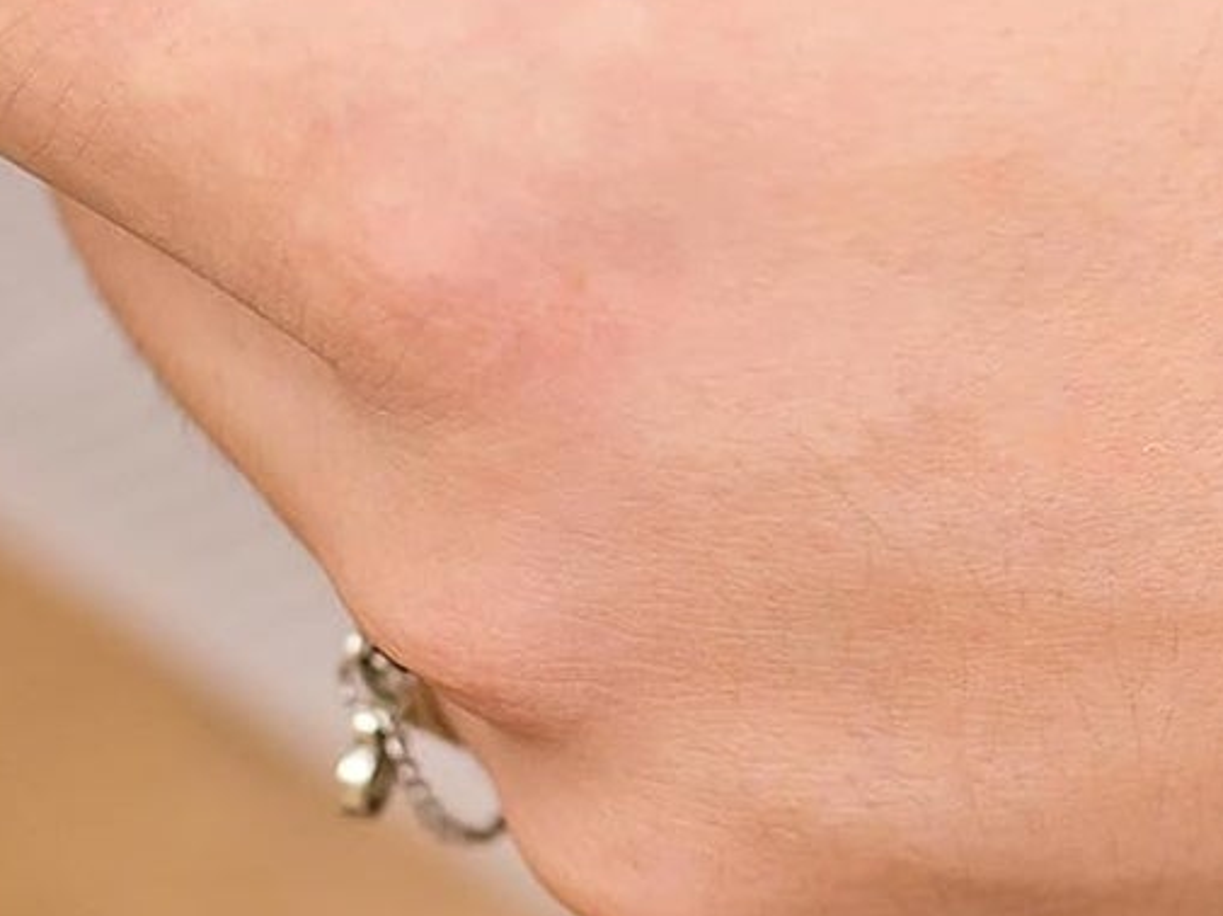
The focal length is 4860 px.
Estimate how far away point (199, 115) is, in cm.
25.5
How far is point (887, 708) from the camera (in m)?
0.27
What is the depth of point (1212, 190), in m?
0.26
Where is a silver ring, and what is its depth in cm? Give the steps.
Location: (395, 745)
Endpoints: (345, 636), (441, 839)
Span in pixels = √((441 - 345)² + (839 - 636)²) = 225 px
Actual span ≈ 1.3 cm
Depth = focal length · actual span / span in pixels = 4860 · 1.3 / 225 = 28.1 cm
